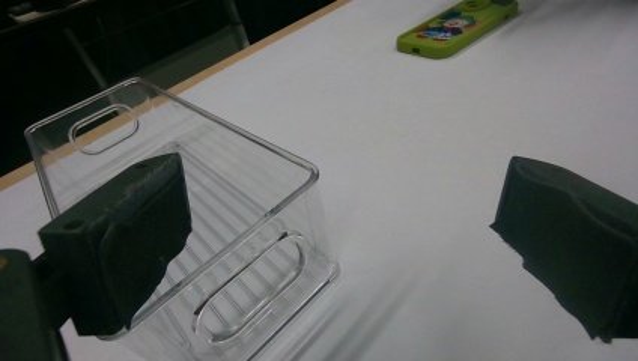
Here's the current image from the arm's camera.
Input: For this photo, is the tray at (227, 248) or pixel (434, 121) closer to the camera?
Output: The tray at (227, 248)
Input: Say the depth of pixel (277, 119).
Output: Roughly 336 mm
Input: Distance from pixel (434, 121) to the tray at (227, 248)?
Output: Roughly 215 mm
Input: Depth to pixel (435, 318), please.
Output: Roughly 157 mm
